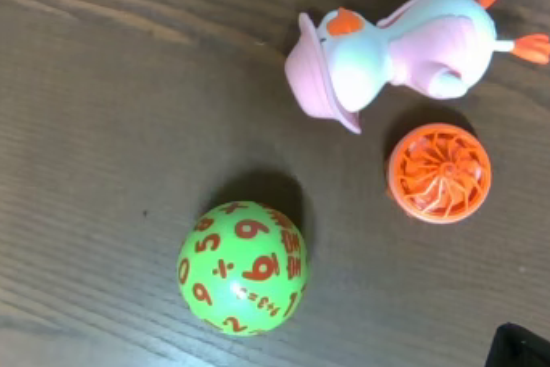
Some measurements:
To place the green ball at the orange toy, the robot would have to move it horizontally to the right in the image.
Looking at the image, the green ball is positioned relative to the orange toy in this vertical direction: down.
